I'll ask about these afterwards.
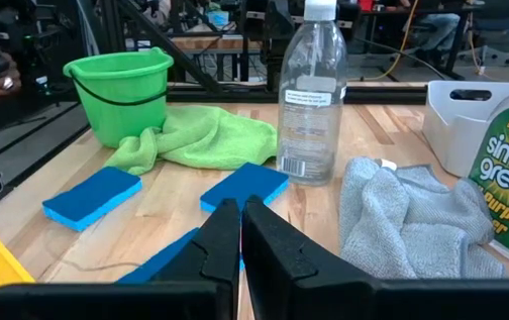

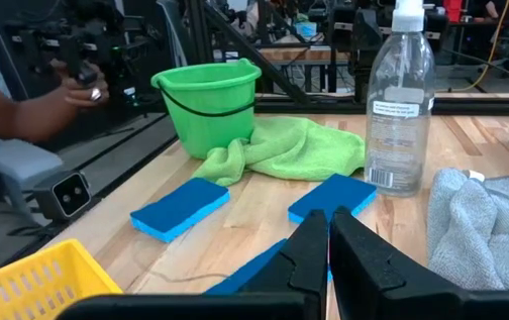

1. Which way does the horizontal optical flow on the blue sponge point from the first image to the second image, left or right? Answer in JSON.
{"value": "right"}
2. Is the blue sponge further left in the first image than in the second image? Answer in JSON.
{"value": "yes"}
